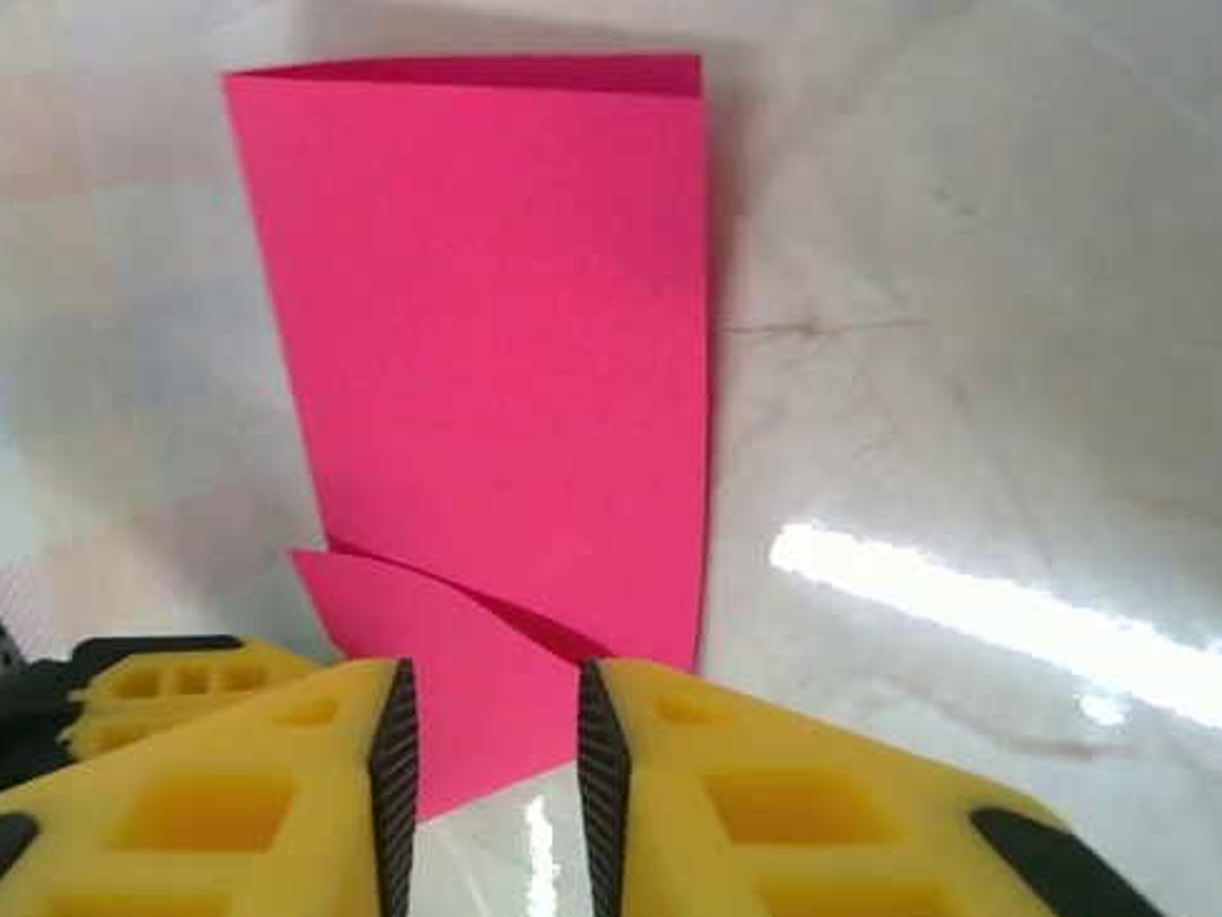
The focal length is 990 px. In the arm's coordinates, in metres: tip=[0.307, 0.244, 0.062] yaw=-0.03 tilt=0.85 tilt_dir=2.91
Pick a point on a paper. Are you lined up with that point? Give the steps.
Paper: pixel (483, 228)
Spot straight below the gripper: (802, 522)
Error right in the picture ≈ -0.055 m
Error up in the picture ≈ 0.032 m
Picture right, in the arm's axes = (cos(yaw), sin(yaw)) = (cos(-0.03), sin(-0.03)) = (1.000, -0.030)
Picture up, in the arm's axes = (-sin(yaw), cos(yaw)) = (0.030, 1.000)
Move = error right * picture right + error up * picture up = -0.055 * (1.000, -0.030) + 0.032 * (0.030, 1.000) = (-0.054, 0.034) m
Target = tip + move = (0.307, 0.244) + (-0.054, 0.034) = (0.253, 0.278) m
Length of the move = sqrt((-0.054)^2 + 0.034^2) = 0.064 m
Lined up (within 0.02 m)? 0.064 >= 0.02, so no
